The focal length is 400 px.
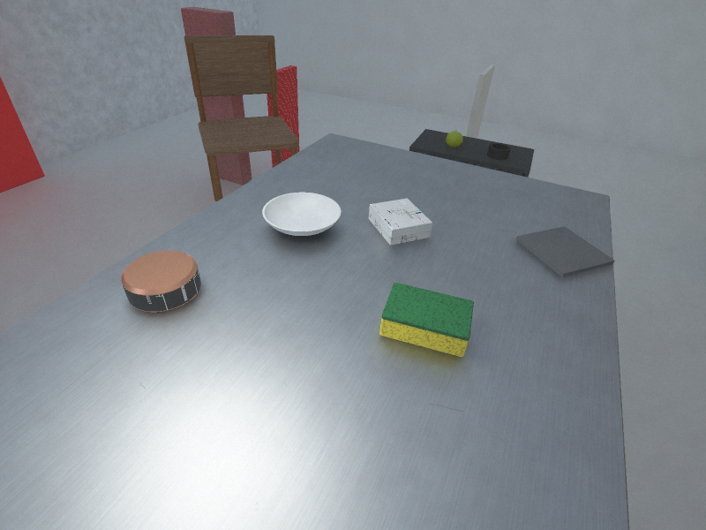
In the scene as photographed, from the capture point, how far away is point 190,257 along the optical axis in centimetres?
50.5

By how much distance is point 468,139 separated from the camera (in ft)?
7.22

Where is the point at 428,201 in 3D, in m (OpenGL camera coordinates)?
(0.137, 0.114, -0.727)

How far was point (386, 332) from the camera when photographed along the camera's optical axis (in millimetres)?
455

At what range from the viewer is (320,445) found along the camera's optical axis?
356mm

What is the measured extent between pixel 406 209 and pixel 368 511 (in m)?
0.44

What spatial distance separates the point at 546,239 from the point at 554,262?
0.202ft

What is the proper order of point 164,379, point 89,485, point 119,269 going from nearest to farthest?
point 89,485
point 164,379
point 119,269

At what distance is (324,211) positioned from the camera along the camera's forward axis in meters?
0.66

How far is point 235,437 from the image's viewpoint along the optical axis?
35.8 centimetres

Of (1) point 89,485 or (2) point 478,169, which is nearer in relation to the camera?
(1) point 89,485

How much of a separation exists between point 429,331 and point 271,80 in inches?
79.38

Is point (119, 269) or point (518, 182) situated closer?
point (119, 269)

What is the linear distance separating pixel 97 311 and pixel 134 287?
0.06 meters

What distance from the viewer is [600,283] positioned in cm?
56.1

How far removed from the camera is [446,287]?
21.18 inches

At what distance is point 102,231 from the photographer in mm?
2055

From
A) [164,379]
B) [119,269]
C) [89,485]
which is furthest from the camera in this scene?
[119,269]

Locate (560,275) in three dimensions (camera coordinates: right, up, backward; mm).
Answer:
(295, -14, -570)

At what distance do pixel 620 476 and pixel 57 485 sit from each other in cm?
46.7

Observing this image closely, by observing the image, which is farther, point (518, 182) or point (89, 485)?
point (518, 182)

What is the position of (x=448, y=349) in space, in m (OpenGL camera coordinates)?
(0.105, -0.092, -0.441)

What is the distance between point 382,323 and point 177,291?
24.0 centimetres
